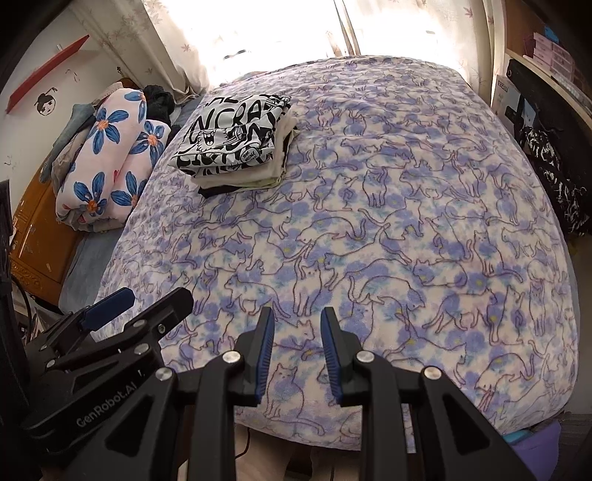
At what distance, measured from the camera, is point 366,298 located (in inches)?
14.83

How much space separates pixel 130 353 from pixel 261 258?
1.332 ft

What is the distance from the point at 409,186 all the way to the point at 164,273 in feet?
2.147

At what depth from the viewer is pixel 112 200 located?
26.85 inches

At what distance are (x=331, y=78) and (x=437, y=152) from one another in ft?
2.021

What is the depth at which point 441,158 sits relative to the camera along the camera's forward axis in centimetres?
44.3

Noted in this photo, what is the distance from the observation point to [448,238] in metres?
0.368

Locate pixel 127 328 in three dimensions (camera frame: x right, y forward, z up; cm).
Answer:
(-8.5, 8.7, -3.9)

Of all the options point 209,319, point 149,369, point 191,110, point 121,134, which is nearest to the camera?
point 149,369

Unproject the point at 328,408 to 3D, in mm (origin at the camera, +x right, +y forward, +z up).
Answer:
(53, 291, -245)

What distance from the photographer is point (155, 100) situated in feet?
2.880

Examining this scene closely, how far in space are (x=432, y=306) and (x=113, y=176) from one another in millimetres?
1061

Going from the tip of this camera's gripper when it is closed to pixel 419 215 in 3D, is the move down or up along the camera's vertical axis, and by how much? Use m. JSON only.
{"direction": "up", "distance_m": 0.112}

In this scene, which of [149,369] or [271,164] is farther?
[271,164]

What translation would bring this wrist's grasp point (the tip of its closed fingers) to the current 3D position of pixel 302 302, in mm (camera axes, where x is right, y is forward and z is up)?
(14, 277, -55)

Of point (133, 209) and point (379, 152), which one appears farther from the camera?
point (133, 209)

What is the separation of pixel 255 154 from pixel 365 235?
0.294 metres

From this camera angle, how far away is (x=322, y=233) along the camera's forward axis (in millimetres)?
463

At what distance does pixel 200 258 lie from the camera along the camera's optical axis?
525 millimetres

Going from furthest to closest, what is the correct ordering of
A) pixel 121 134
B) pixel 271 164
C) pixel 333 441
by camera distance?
pixel 121 134, pixel 271 164, pixel 333 441

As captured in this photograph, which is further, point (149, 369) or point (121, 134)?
point (121, 134)

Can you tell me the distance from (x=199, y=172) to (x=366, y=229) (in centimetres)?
44.7

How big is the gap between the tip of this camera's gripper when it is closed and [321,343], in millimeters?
263

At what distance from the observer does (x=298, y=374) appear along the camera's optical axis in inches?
13.37

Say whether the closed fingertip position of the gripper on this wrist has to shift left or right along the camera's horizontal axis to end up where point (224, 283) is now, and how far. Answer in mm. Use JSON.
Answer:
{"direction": "left", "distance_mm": 154}

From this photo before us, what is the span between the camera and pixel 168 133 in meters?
0.930

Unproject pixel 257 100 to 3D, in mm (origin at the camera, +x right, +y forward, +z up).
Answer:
(-103, 515, 419)
